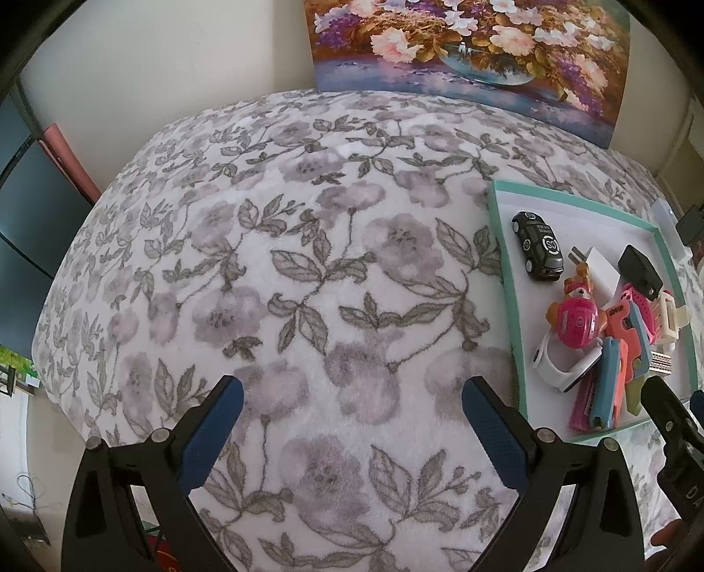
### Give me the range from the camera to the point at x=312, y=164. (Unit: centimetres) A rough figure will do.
Close to 29 cm.

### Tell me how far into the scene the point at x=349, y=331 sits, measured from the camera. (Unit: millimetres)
About 201 mm.

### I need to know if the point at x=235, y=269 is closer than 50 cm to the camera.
Yep

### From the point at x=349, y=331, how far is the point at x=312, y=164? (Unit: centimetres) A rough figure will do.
About 21 cm, straight-line.

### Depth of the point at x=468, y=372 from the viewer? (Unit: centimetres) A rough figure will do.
Looks like 18 cm.

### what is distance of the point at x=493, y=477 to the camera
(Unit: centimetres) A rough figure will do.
Estimated at 14 cm.

